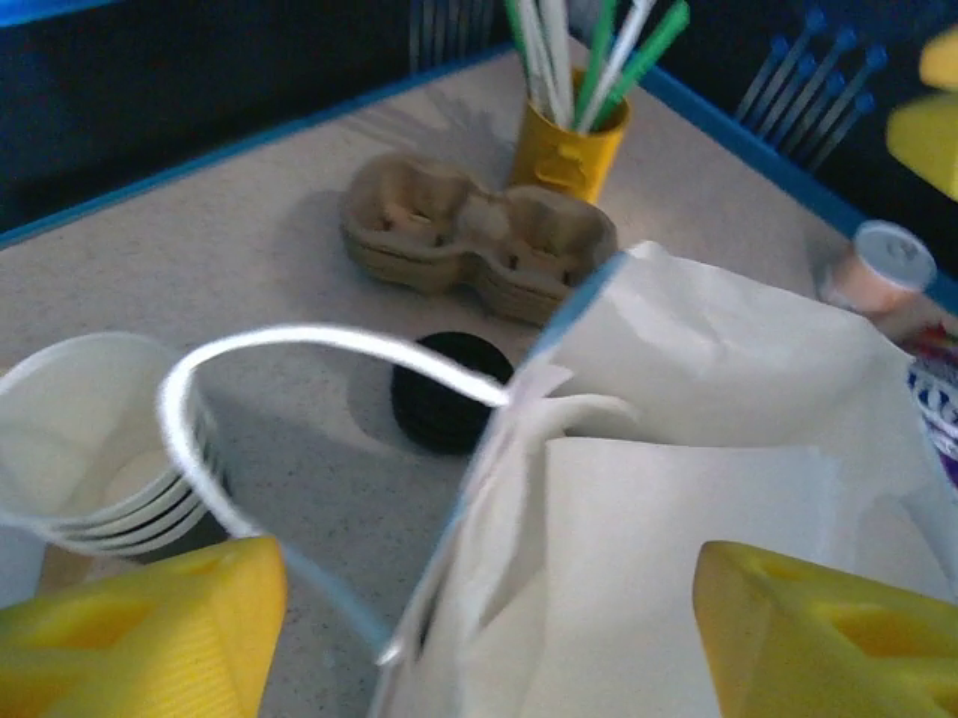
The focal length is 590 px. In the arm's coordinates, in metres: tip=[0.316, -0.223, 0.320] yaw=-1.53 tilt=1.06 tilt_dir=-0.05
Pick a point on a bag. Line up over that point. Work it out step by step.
Bag: at (720, 495)
Spot straight below the gripper: (404, 693)
Offset right in the picture ≈ 0.106 m
Offset up in the picture ≈ 0.057 m
Picture right, in the arm's axes = (cos(yaw), sin(yaw)) = (cos(-1.53), sin(-1.53)) = (0.041, -0.999)
Picture up, in the arm's axes = (-sin(yaw), cos(yaw)) = (0.999, 0.041)
Move = offset right × picture right + offset up × picture up = 0.106 × (0.041, -0.999) + 0.057 × (0.999, 0.041) = (0.061, -0.104) m
Goal = tip + move = (0.316, -0.223) + (0.061, -0.104) = (0.377, -0.327) m
Length of the move = √(0.061² + (-0.104)²) = 0.121 m
Lined up to begin with (within 0.02 m)? 0.121 ≥ 0.02, so no
